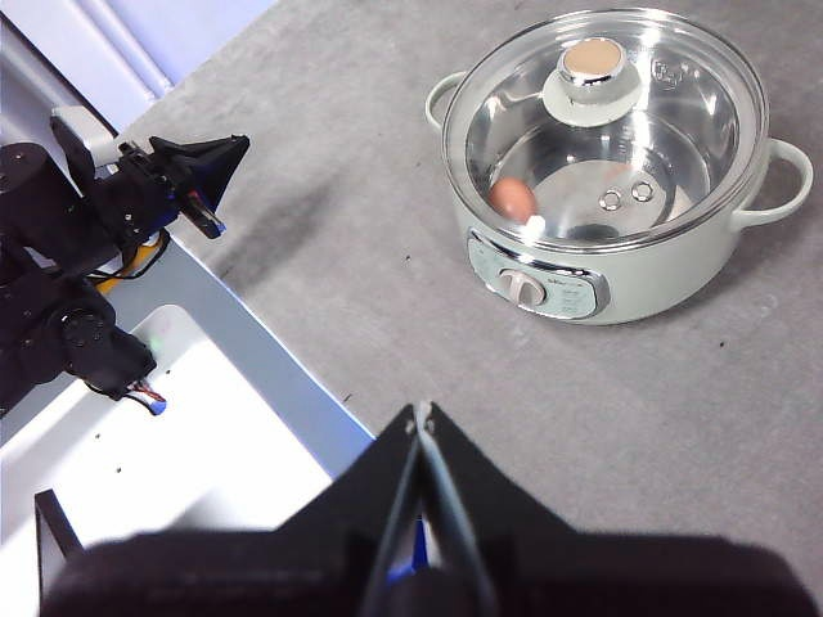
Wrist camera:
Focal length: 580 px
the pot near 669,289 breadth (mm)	248
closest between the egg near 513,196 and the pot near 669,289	pot
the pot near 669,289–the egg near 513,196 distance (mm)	159
